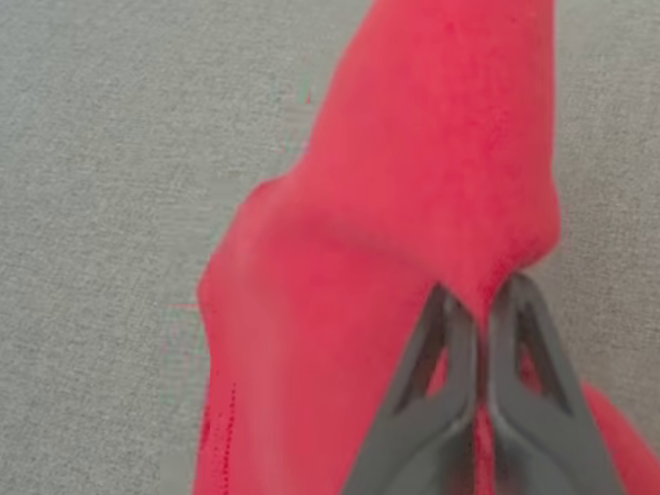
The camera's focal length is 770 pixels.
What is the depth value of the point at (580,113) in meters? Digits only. 0.301
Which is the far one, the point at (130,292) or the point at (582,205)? point at (130,292)
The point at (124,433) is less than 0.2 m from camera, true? No
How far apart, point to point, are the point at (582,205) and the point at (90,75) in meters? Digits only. 0.246
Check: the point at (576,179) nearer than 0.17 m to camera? No
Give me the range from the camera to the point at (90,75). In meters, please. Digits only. 0.399
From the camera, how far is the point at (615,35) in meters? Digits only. 0.318
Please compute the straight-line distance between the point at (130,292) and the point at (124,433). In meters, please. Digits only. 0.055
